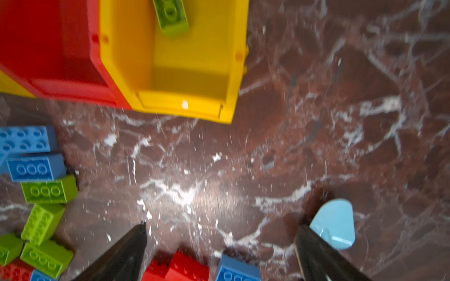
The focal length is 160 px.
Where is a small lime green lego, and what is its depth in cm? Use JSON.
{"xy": [171, 14], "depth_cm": 17.6}
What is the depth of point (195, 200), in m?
0.245
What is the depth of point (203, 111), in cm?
18.2
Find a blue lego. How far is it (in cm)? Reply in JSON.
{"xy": [35, 168], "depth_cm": 22.6}
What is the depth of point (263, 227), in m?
0.248
